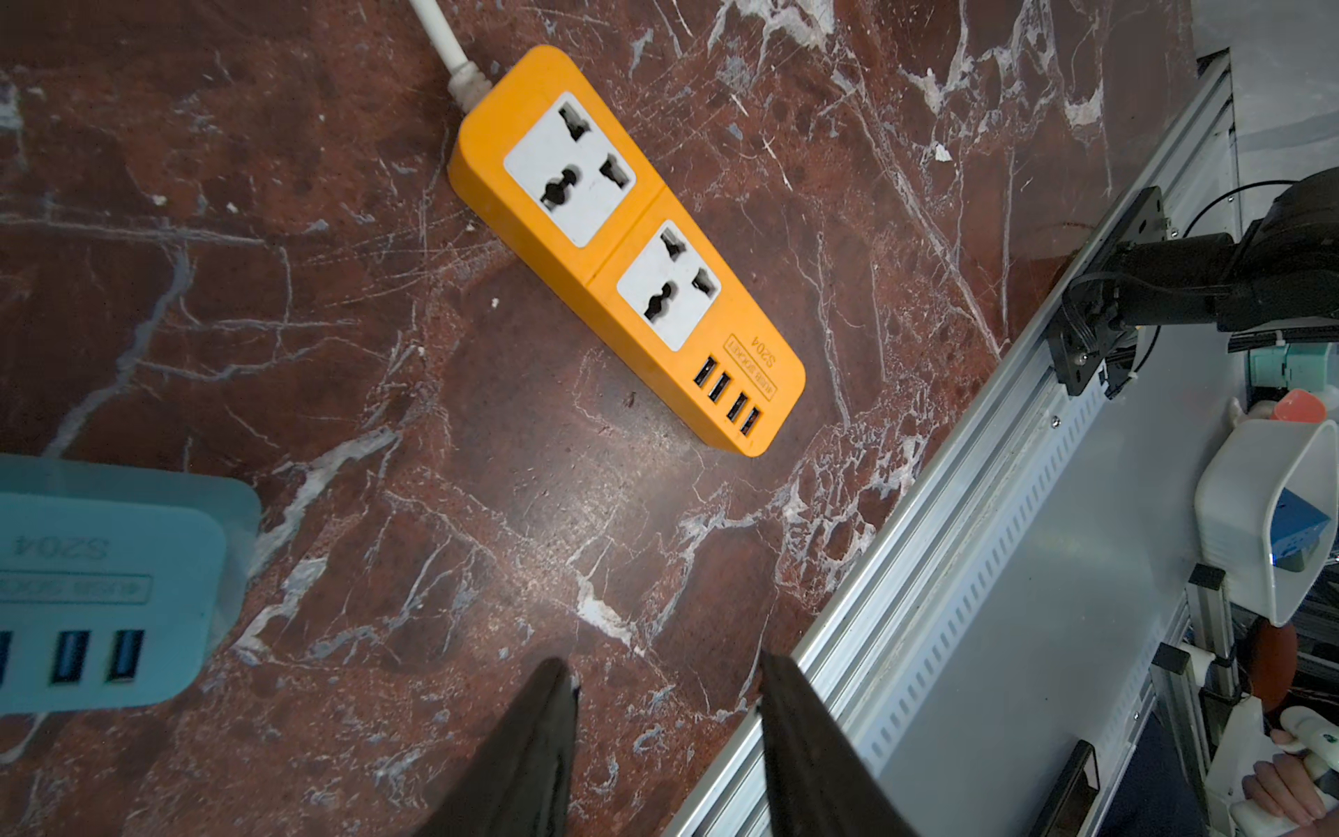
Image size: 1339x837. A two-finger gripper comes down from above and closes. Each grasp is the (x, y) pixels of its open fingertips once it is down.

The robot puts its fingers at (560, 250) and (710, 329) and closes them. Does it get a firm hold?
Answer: No

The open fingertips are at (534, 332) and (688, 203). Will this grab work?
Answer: Yes

